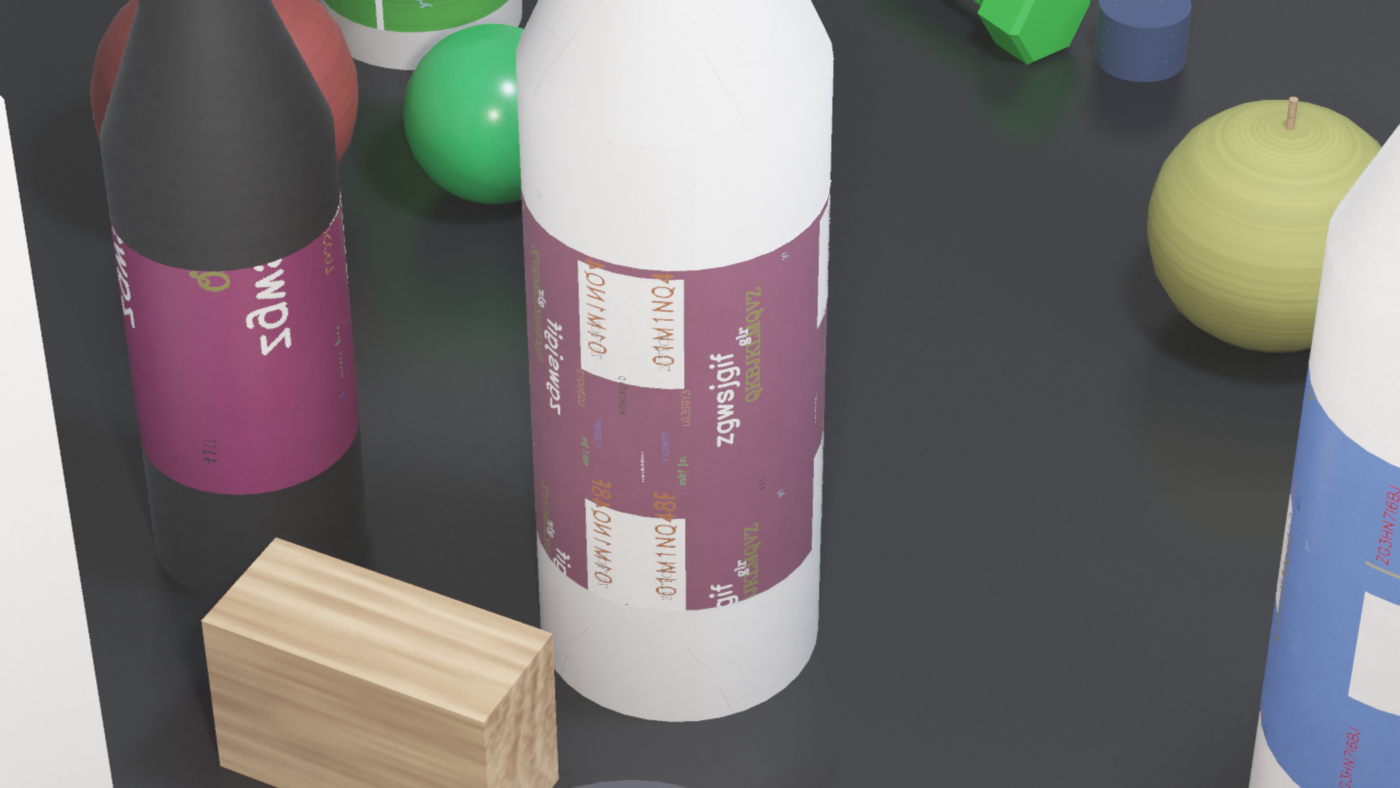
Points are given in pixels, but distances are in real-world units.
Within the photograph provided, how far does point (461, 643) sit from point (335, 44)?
268 mm

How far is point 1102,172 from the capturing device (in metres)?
1.097

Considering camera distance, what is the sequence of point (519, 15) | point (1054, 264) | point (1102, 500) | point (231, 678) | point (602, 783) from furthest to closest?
point (519, 15), point (1054, 264), point (1102, 500), point (231, 678), point (602, 783)

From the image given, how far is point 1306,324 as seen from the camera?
3.251ft

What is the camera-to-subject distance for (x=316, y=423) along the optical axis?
0.910m

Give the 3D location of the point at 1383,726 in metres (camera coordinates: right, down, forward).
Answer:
(0.160, 0.078, 0.798)

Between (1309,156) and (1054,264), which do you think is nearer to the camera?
(1309,156)

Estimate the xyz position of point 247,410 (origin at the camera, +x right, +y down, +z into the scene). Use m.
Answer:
(-0.119, 0.004, 0.896)

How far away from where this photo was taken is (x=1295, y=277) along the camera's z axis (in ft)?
3.216

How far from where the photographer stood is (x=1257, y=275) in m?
0.982

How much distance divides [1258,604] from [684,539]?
0.176 metres

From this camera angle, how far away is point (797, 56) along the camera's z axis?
0.796 m

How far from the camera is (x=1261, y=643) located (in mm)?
926

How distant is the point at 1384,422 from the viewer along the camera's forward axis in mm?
749

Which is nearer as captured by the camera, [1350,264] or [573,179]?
[1350,264]

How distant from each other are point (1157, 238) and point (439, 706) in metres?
0.290

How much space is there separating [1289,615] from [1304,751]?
36mm
